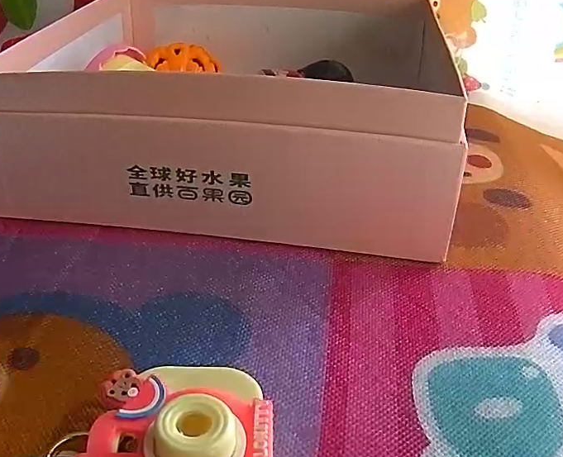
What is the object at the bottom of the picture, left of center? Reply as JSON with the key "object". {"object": "toy camera"}
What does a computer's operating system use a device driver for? To communicate with a hardware device
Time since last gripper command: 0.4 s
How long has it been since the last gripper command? It has been 0.4 s since the last gripper command.
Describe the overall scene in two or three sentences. An open pale pink cardboard box with a few colorful items inside sits on a bright cloth printed with cartoon animals. In front of it lies a small pink and cream toy shaped like a camera, with a metal ring attached. Bright light comes in at the top right.
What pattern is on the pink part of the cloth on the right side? Stripes in different shades of pink
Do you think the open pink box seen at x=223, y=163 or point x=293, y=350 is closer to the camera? point x=293, y=350
